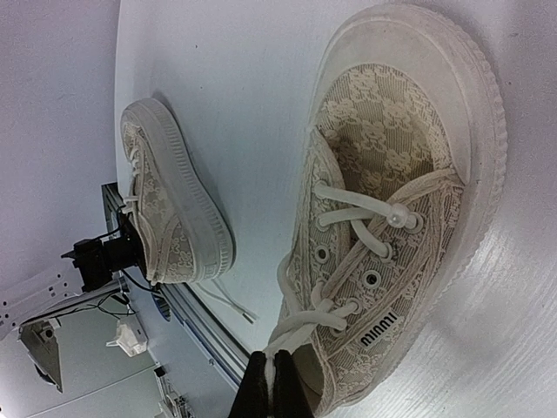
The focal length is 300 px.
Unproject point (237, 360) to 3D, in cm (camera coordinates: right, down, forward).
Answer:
(-4.6, 19.8, 35.7)

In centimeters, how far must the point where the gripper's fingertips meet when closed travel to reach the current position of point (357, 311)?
5.2

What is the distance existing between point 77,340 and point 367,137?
1557mm

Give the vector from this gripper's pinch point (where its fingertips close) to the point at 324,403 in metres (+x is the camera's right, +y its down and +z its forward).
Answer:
(0.027, 0.059, 0.050)

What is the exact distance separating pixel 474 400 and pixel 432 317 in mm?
74

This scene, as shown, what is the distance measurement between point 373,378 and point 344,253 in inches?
3.22

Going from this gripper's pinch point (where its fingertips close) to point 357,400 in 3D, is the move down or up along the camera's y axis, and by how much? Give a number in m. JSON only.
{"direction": "down", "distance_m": 0.067}

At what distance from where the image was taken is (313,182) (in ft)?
0.472

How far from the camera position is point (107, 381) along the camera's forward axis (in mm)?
1411

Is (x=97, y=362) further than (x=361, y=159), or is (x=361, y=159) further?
(x=97, y=362)

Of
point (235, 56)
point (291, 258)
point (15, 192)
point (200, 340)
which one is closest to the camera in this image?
point (291, 258)

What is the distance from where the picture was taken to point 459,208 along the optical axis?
10.1 centimetres

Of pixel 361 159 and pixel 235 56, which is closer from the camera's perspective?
pixel 361 159

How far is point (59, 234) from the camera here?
1.944ft

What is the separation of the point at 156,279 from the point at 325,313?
0.646ft

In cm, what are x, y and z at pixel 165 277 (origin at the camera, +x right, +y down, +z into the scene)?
(-10.4, 6.6, 27.6)

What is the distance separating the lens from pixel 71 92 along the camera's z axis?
475mm

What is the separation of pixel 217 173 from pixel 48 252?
58.8 cm

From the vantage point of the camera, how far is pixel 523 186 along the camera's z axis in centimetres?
10.8

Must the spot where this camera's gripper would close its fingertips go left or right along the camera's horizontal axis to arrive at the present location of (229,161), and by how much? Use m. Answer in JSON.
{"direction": "left", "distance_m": 0.043}

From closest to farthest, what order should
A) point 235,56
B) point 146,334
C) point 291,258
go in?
point 291,258 → point 235,56 → point 146,334

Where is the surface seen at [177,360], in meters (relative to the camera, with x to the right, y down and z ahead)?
(-0.220, 0.349, 0.610)

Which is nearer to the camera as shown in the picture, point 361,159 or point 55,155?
point 361,159

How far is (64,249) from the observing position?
24.28 inches

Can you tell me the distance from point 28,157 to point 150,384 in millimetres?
1713

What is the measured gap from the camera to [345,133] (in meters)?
0.137

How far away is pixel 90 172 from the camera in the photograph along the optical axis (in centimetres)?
58.8
